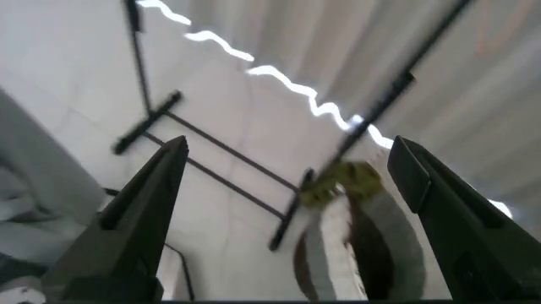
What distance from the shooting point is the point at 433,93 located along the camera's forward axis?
1177 millimetres

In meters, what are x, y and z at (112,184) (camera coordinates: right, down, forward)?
(-0.584, 0.119, 1.021)

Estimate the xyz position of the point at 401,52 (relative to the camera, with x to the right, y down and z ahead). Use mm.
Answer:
(547, -409, 1109)

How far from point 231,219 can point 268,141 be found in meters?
0.421

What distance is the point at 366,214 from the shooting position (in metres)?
1.022

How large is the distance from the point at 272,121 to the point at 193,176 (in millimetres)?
485

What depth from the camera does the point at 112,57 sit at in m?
1.333

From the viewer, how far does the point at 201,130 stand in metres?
1.243

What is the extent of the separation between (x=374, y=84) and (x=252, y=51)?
65.3cm

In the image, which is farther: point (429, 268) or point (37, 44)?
point (37, 44)

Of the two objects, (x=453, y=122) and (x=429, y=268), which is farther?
(x=453, y=122)

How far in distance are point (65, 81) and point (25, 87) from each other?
0.143 m

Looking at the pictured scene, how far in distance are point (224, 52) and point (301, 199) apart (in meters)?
1.055

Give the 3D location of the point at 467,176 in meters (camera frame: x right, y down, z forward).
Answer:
(0.996, 0.116, 1.353)

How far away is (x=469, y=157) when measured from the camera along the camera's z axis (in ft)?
4.190

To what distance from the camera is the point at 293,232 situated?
1.093 metres

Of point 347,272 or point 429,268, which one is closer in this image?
point 347,272

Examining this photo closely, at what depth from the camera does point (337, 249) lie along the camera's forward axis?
0.689 metres

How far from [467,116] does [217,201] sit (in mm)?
1111

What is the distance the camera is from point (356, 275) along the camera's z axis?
609 millimetres

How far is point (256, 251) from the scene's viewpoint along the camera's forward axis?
1026mm

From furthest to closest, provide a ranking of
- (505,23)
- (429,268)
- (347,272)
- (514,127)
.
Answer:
(514,127) → (505,23) → (429,268) → (347,272)

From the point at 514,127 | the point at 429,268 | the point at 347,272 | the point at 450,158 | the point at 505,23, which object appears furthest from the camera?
the point at 450,158
